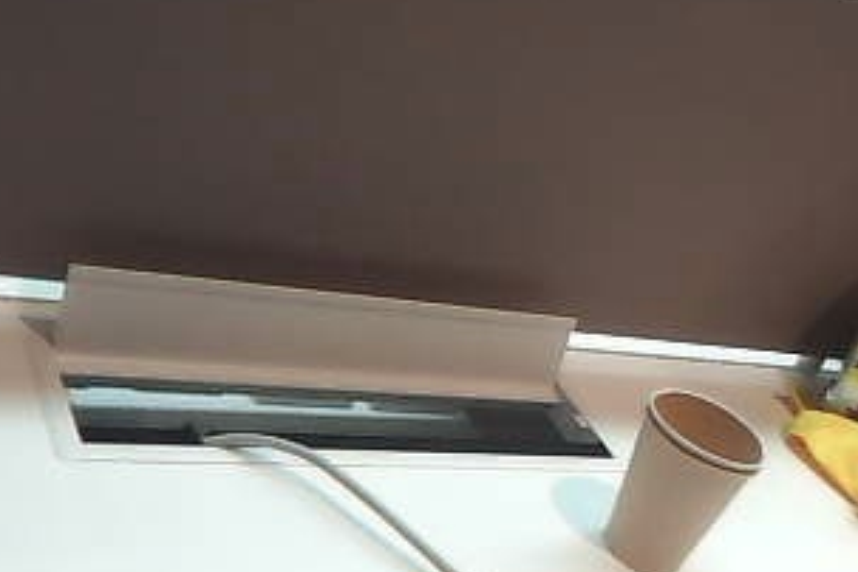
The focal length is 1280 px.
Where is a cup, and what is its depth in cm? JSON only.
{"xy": [698, 454], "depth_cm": 75.4}
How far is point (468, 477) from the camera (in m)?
0.816
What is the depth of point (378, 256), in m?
0.868
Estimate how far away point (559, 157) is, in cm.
87.7
